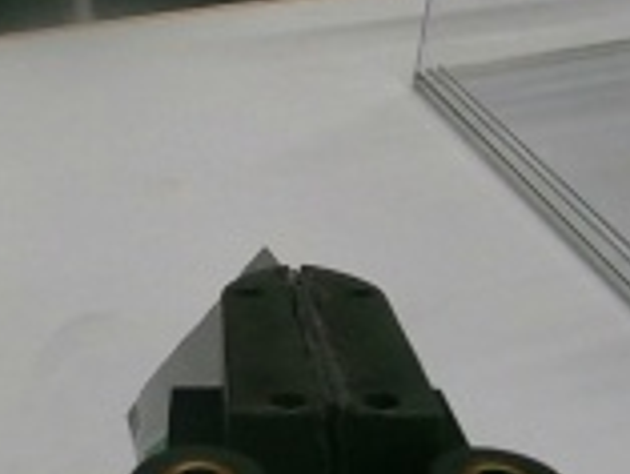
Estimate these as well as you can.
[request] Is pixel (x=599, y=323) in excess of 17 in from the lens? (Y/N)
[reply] N.
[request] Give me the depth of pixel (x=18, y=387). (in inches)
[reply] 8.5 in.
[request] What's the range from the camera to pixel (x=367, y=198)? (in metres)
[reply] 0.295 m.
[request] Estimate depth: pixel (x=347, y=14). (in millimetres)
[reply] 406 mm.
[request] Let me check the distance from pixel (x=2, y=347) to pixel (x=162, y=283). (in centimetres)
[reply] 5.0 cm.
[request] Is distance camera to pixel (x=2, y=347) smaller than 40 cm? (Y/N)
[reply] Y.
